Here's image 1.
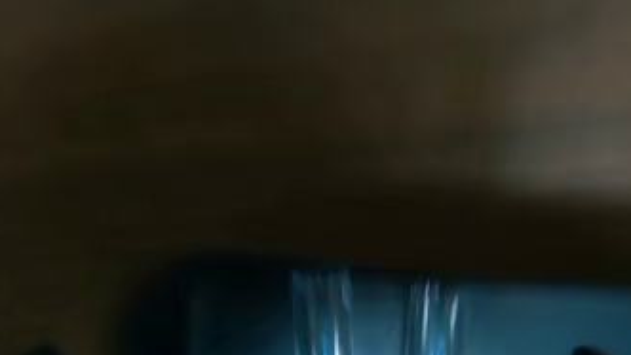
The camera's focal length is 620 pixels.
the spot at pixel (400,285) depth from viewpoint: 7.1 inches
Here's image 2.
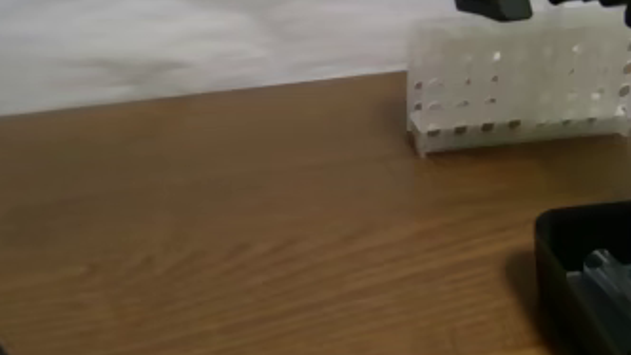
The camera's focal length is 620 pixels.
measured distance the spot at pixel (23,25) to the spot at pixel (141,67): 4.5 inches
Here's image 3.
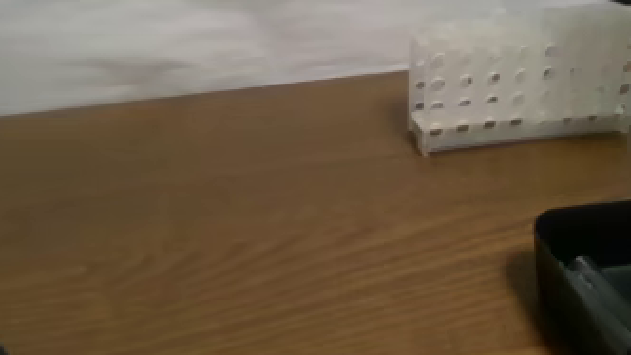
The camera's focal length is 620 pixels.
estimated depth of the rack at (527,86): 18.8 inches
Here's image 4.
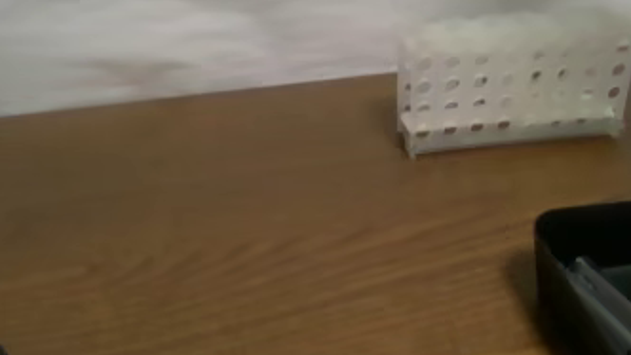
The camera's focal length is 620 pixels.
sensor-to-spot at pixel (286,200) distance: 17.8 inches
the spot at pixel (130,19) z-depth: 23.0 inches
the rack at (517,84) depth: 18.7 inches
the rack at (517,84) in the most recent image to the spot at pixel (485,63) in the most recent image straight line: 1.3 inches
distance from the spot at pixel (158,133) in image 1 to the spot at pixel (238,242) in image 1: 1.6 inches
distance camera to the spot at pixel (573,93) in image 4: 19.1 inches
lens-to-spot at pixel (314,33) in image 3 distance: 24.2 inches
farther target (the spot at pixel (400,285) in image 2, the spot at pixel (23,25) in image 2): the spot at pixel (23,25) in image 2
